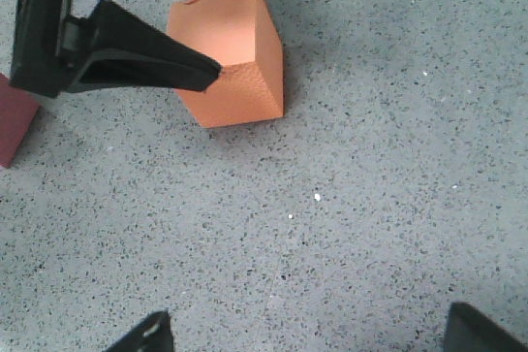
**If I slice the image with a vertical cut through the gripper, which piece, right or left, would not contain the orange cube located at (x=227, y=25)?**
right

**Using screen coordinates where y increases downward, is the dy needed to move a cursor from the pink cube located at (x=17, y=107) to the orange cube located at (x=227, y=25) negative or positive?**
negative

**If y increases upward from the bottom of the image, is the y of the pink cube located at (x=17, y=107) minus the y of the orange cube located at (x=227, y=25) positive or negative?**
negative

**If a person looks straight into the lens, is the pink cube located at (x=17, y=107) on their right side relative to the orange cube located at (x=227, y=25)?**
yes

